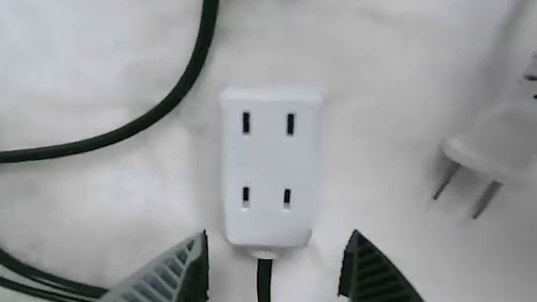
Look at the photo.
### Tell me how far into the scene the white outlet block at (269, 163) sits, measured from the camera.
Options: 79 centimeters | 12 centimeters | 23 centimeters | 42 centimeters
12 centimeters

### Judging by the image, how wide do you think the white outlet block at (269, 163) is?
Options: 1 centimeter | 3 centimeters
3 centimeters

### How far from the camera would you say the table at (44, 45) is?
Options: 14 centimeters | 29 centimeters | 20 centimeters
14 centimeters

